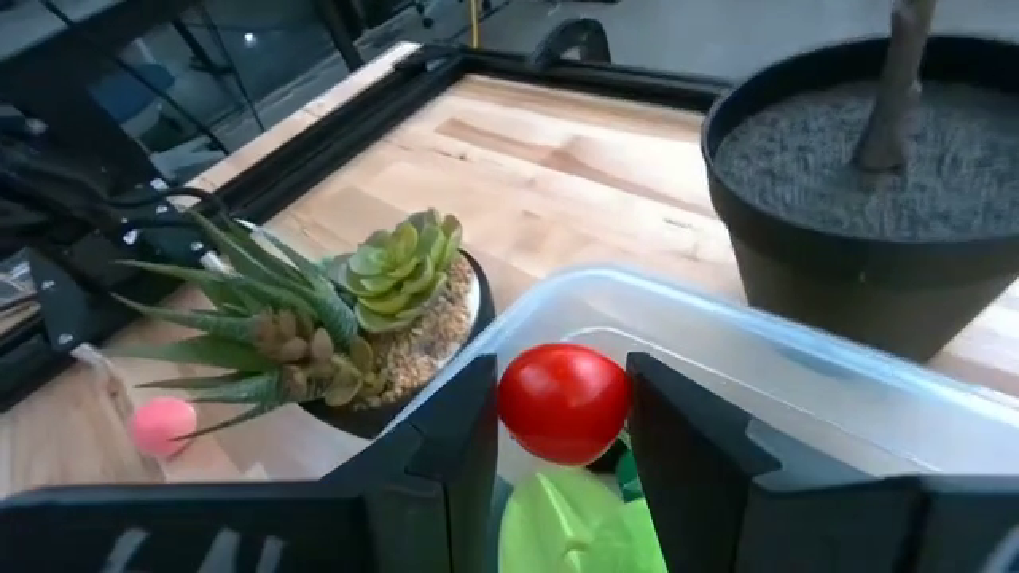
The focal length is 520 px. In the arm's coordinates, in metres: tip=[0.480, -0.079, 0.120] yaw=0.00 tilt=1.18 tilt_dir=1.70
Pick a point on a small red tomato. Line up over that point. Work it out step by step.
Small red tomato: at (564, 387)
Spot straight below the gripper: (569, 374)
Gap right in the image ≈ 0.001 m
Gap up in the image ≈ -0.010 m
Image right, in the arm's axes = (cos(yaw), sin(yaw)) = (cos(0.00), sin(0.00)) = (1.000, 0.000)
Image up, in the arm's axes = (-sin(yaw), cos(yaw)) = (0.000, 1.000)
Move = gap right * image right + gap up * image up = 0.001 * (1.000, 0.000) + (-0.010) * (0.000, 1.000) = (0.001, -0.010) m
Goal = tip + move = (0.480, -0.079) + (0.001, -0.010) = (0.481, -0.089) m
Length of the move = sqrt(0.001^2 + (-0.010)^2) = 0.010 m
Already lined up (within 0.02 m)? 0.010 < 0.02, so yes
